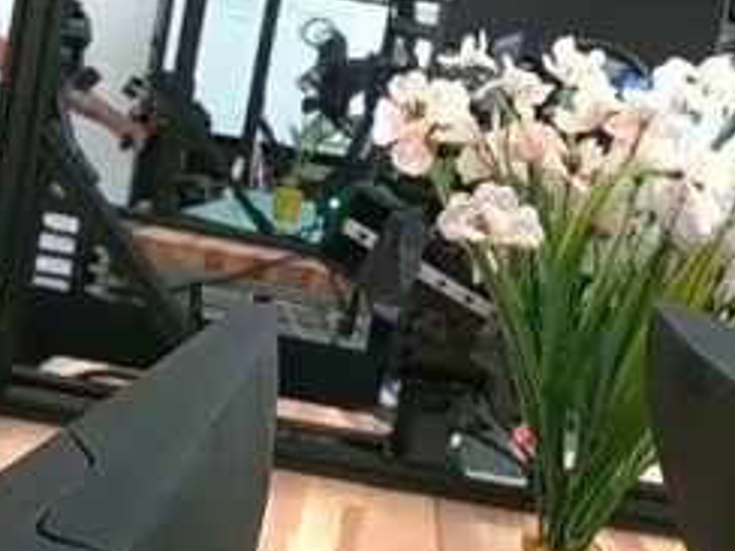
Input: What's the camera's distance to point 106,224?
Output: 0.780m.
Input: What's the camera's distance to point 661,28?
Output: 4.547m.
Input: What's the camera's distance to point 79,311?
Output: 0.999m.
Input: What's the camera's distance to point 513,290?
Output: 0.376m.
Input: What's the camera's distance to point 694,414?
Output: 0.095m.
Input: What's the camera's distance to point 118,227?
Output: 0.787m.
